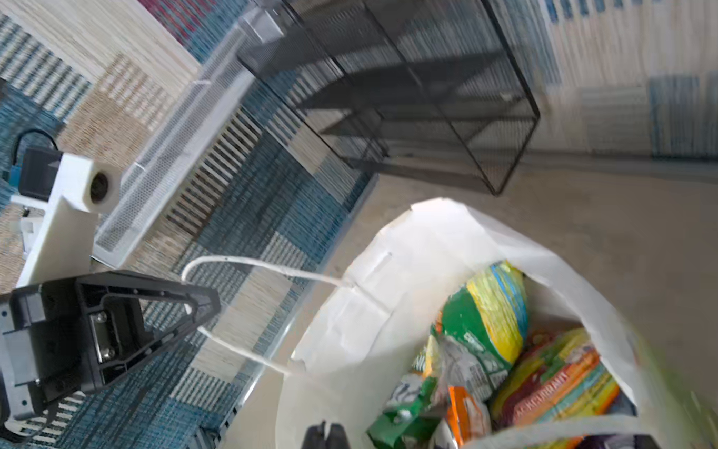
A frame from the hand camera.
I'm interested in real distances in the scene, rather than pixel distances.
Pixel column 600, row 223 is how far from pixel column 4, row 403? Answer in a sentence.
Measured point to point, pixel column 4, row 403 and pixel column 600, row 223 are 61.2 cm apart.
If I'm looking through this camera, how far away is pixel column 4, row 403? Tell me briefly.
The depth of pixel column 4, row 403 is 20.6 cm.
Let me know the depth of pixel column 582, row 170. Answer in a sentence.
In camera coordinates, pixel column 582, row 170 has a depth of 54.1 cm.
